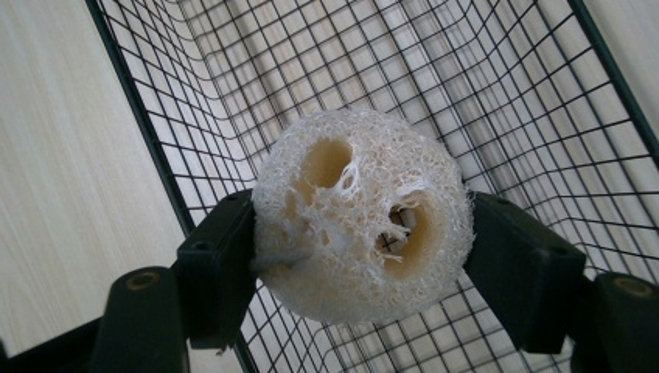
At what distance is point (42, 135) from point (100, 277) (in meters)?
0.098

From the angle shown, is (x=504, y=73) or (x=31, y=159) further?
(x=31, y=159)

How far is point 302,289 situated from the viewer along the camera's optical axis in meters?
0.086

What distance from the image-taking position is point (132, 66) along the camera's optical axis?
0.206m

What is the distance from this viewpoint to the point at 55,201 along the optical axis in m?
0.212

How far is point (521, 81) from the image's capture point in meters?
0.176

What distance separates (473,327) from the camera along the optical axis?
179 mm

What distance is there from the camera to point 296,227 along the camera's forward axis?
0.086 metres

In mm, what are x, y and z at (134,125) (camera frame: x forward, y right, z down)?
(206, -119, -38)

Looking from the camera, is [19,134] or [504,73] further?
[19,134]

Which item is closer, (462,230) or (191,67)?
(462,230)

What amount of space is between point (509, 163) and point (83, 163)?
0.825 feet

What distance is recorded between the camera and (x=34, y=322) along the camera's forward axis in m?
0.213

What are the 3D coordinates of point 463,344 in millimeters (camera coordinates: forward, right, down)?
(179, 73, 84)

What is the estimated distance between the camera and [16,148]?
0.709ft

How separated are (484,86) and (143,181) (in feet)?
0.668

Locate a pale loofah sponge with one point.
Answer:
(361, 215)

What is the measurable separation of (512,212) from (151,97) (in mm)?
205
